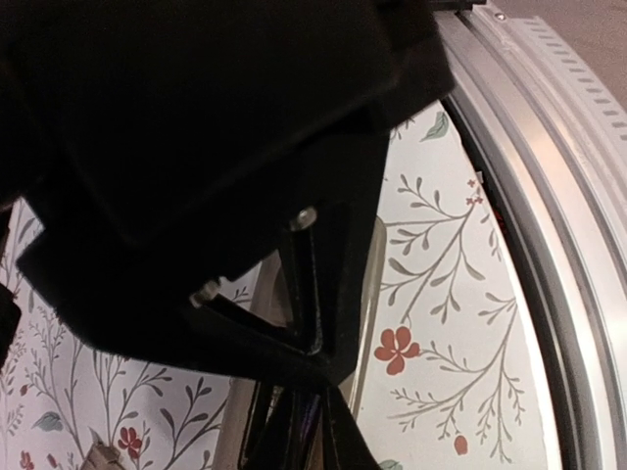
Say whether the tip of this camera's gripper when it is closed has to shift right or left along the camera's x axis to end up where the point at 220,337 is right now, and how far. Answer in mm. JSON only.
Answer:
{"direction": "left", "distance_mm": 17}

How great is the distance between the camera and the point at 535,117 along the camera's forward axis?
16.4 centimetres

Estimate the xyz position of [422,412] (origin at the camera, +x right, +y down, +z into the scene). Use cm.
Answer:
(4.4, 7.1, 11.2)

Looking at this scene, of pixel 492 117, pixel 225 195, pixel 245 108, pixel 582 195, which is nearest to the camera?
pixel 245 108

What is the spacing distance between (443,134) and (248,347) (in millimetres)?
154

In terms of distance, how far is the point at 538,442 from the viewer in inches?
3.78

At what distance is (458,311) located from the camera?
0.13m

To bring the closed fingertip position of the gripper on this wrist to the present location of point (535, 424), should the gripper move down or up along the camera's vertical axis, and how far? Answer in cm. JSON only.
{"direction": "down", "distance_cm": 2.8}

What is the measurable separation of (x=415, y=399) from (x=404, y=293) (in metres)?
0.04

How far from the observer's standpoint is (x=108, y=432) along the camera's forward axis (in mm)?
124

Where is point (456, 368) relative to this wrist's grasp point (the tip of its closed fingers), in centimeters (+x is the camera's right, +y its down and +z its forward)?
(5.8, 0.4, 2.4)

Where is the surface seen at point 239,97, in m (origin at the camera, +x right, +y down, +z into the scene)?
(-0.005, -0.010, 0.022)

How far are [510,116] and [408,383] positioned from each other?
0.524ft

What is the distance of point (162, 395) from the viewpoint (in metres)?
0.13

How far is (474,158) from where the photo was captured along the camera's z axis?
0.17 meters

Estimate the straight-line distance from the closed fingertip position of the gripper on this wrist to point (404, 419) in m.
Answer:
0.05

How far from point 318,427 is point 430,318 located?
6.4cm

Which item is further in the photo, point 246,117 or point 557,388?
point 557,388

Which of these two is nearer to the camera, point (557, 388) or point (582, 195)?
point (557, 388)

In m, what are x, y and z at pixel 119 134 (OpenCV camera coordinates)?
(-0.014, -0.007, 0.021)

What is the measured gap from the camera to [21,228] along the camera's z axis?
19.6 cm

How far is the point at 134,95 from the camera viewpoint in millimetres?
20

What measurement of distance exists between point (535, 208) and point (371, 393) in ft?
0.39

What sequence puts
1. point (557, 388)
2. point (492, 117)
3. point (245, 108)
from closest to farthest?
point (245, 108) < point (557, 388) < point (492, 117)

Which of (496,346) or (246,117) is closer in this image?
(246,117)

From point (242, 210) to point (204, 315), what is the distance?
23mm

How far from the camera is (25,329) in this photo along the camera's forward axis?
15.6cm
